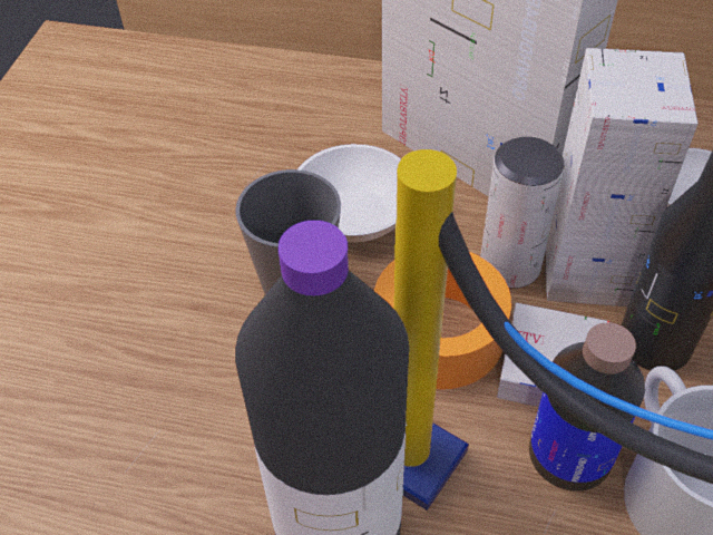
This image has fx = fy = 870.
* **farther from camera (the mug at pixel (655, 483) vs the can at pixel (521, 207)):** the can
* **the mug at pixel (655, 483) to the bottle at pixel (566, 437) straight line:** 63 mm
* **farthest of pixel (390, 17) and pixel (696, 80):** pixel (696, 80)
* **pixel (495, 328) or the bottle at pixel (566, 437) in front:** pixel (495, 328)
